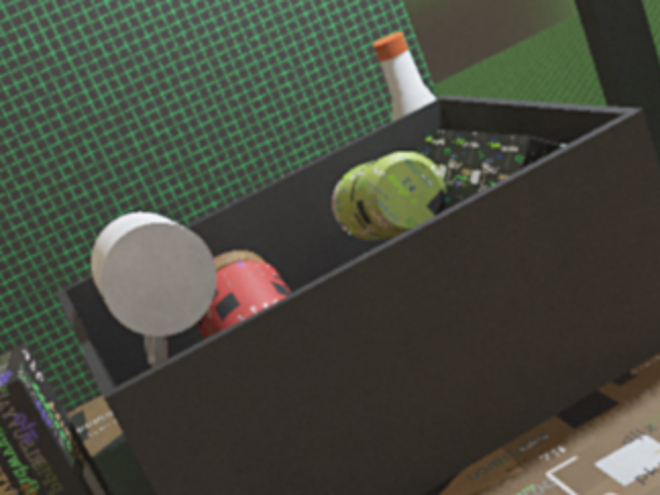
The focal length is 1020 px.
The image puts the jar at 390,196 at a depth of 78.1 centimeters.
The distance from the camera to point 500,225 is 66.9 centimeters.
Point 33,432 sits 59.9 centimeters from the camera.
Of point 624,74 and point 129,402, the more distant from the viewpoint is point 624,74.
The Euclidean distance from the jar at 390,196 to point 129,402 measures 27.7 centimeters.
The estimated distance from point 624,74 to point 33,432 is 245.6 centimeters.
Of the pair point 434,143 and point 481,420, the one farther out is point 434,143.
